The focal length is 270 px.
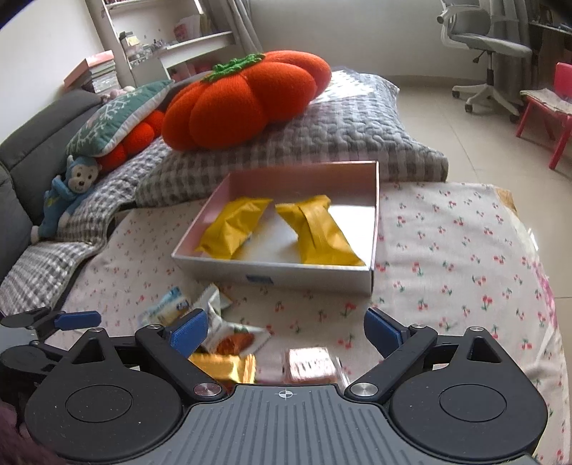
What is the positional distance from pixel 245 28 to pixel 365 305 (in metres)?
2.182

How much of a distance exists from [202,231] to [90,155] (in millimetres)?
555

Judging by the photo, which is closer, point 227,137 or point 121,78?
point 227,137

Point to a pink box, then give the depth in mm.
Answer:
[275, 273], 286 mm

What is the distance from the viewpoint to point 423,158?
369 millimetres

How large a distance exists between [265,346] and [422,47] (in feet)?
7.568

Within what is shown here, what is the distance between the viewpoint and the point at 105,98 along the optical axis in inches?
34.51

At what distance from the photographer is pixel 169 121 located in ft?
1.496

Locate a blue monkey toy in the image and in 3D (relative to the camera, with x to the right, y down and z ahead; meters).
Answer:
(68, 193), at (-0.648, -0.159, 0.583)

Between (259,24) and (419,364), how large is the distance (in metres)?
2.390

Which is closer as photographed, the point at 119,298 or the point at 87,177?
the point at 119,298

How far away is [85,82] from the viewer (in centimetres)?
84.3

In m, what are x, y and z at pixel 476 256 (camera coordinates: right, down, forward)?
(0.227, 0.012, 0.261)

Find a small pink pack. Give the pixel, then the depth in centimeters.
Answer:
(311, 364), 21.1 centimeters

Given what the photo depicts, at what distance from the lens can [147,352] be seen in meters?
0.073

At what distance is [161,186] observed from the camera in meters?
0.514

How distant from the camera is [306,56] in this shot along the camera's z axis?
43.1 cm

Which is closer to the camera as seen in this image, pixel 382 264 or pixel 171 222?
pixel 382 264

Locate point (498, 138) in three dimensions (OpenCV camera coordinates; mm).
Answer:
(1088, -556, 966)

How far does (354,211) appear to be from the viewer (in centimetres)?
36.6
